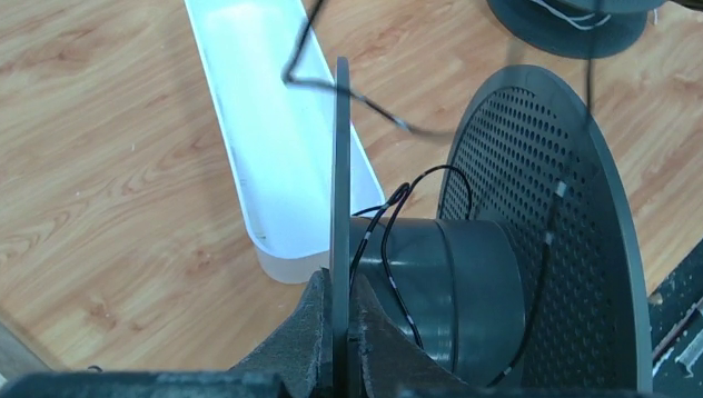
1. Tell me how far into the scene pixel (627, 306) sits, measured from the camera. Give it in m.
around 0.103 meters
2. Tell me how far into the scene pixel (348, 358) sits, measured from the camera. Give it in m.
around 0.084 meters
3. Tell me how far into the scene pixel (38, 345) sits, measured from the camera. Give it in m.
around 0.364 meters
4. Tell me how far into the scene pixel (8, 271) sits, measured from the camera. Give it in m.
around 0.389 meters
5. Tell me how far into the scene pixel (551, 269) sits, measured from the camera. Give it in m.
around 0.139 meters
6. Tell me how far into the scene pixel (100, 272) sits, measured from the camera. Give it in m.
around 0.395 meters
